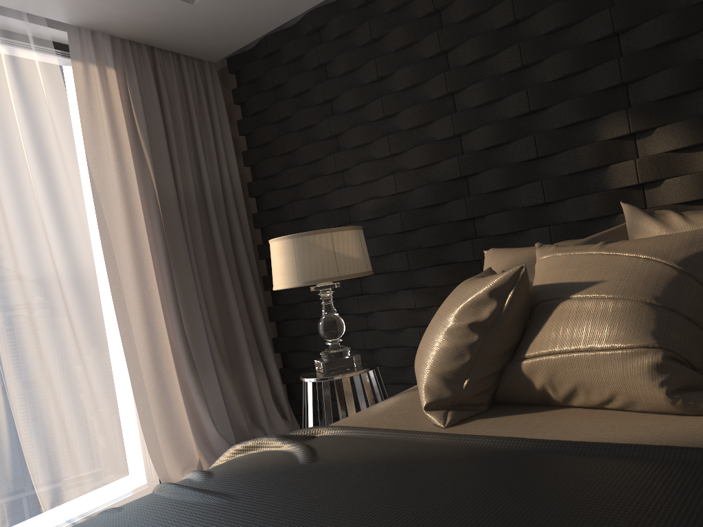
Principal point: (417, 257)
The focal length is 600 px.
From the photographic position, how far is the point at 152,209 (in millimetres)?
3260

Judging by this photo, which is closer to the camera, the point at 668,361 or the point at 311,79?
the point at 668,361

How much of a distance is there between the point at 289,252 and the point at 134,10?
1547 millimetres

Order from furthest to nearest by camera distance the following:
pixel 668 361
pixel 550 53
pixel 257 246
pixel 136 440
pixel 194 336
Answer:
pixel 257 246 > pixel 194 336 > pixel 136 440 > pixel 550 53 > pixel 668 361

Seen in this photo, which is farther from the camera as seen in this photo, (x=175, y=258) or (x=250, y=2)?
(x=175, y=258)

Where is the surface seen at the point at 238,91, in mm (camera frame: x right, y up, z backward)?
(-1125, 1042, -3792)

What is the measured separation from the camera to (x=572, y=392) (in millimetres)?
1473

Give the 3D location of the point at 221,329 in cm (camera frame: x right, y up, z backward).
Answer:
(-115, -42, -354)

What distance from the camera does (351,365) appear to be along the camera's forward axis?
2.74 metres

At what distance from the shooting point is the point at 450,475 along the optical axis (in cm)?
114

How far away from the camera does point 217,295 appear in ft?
12.0

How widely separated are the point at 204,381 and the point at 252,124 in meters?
1.58

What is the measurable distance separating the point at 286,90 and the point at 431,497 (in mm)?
2968

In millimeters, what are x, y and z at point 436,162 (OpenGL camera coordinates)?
(90, 462, -2953)

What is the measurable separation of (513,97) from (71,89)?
103 inches

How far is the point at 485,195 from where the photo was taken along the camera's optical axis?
279 cm

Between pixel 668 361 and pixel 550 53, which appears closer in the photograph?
pixel 668 361

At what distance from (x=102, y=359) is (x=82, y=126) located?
118 centimetres

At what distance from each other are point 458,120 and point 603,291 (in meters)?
1.55

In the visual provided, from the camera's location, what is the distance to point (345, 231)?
265 cm

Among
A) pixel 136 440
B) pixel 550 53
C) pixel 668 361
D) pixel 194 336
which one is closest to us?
pixel 668 361

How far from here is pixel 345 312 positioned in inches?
135

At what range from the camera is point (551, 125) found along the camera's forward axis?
101 inches
